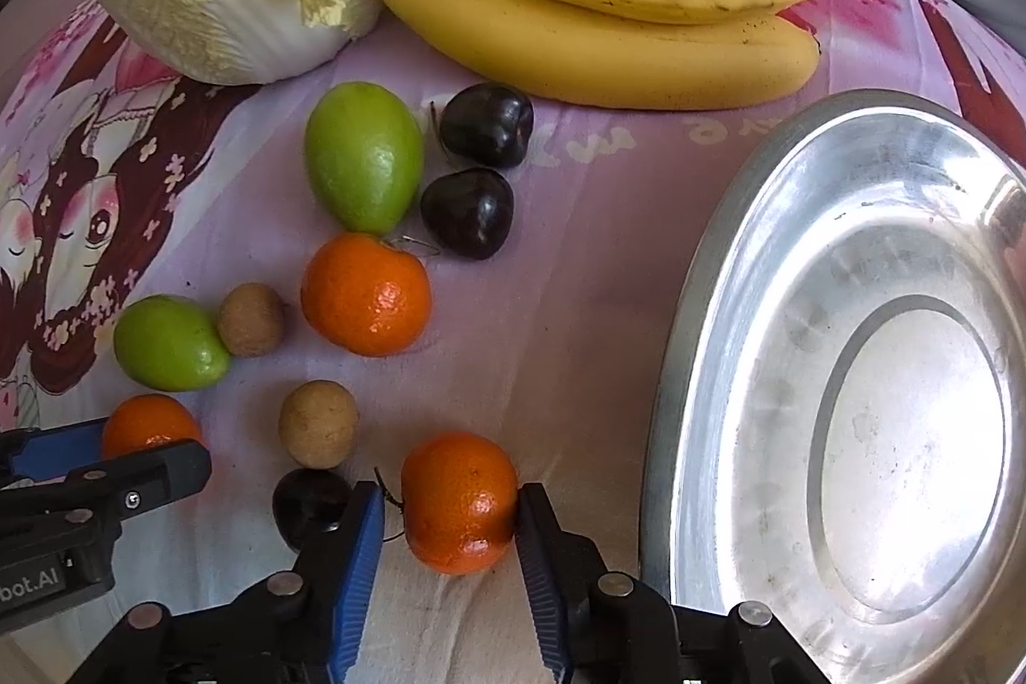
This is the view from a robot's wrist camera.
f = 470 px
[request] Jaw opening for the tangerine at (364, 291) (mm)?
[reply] 37 mm
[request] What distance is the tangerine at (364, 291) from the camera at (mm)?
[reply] 121 mm
